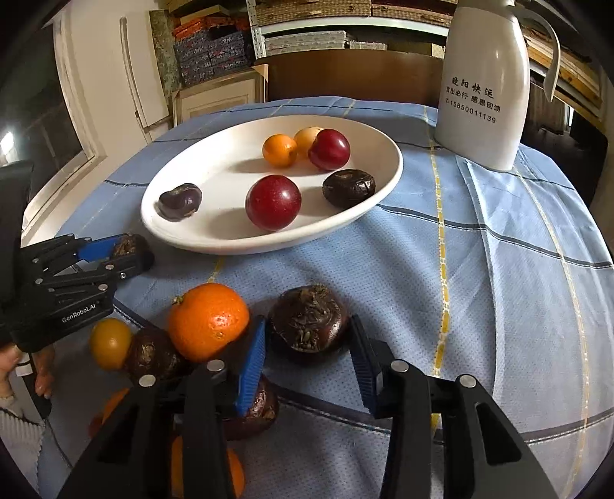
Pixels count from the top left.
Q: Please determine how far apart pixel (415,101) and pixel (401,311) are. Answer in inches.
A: Somewhere around 41.6 inches.
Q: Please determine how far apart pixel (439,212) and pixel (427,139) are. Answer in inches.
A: Somewhere around 7.2 inches.
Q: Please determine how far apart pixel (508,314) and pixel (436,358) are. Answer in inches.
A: Somewhere around 2.6 inches.
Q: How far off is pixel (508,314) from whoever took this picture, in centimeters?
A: Maybe 11.4 centimeters.
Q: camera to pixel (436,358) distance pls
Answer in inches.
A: 4.2 inches or so.
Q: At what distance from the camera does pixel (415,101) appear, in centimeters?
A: 77.8 centimeters or so.
